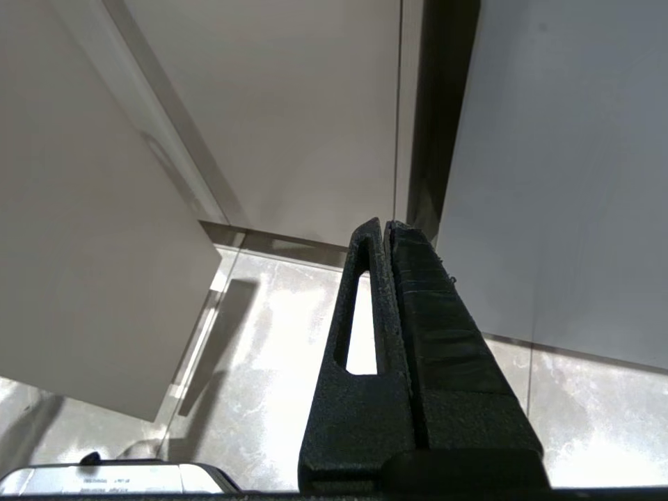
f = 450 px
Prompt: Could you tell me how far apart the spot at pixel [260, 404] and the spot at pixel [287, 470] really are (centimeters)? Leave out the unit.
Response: 12.3

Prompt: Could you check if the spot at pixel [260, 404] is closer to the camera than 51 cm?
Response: No

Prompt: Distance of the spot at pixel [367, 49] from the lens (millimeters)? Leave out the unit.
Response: 442

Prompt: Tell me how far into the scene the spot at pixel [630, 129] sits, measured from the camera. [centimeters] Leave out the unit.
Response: 34.0

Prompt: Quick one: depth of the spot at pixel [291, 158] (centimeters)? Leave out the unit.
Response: 65.0

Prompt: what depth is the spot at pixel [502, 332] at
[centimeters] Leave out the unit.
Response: 82.2

